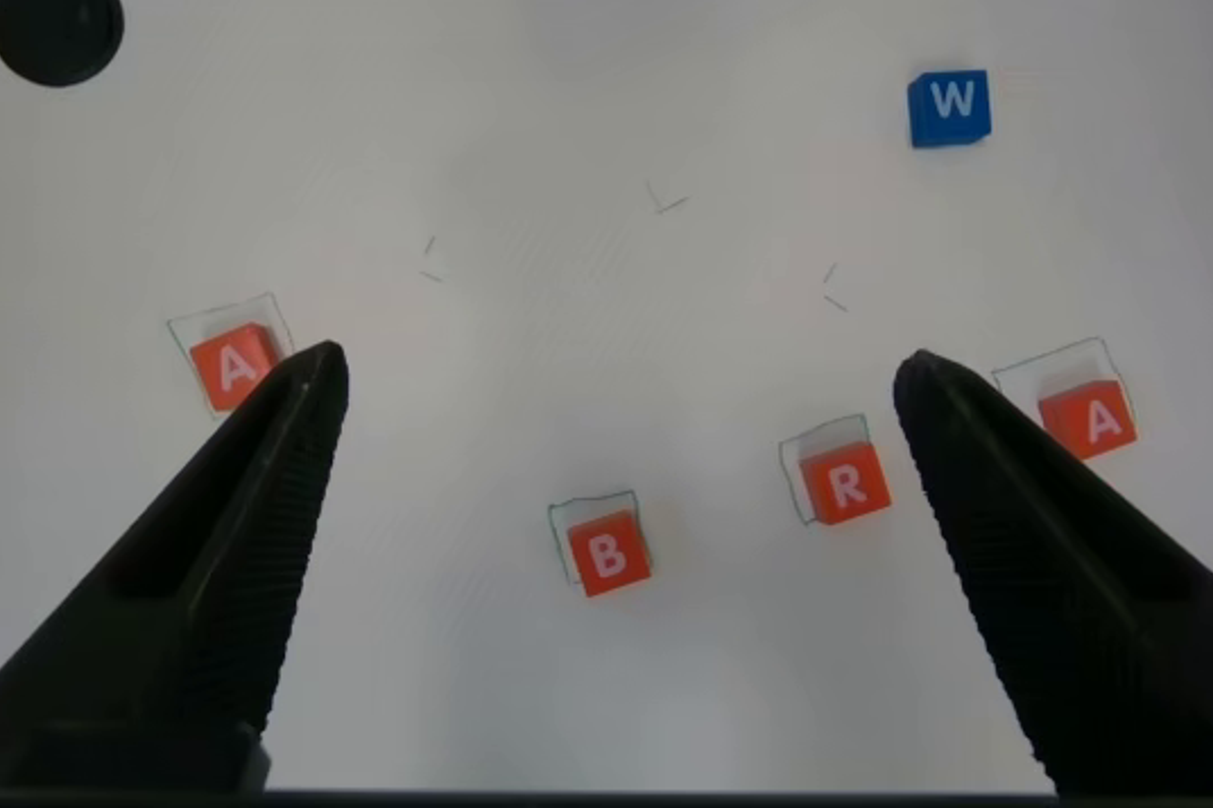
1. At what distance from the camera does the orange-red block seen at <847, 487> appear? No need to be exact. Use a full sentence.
Measured from the camera, the orange-red block seen at <847, 487> is 32 cm away.
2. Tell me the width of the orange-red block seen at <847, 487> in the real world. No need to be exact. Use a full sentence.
The real width of the orange-red block seen at <847, 487> is roughly 3 cm.
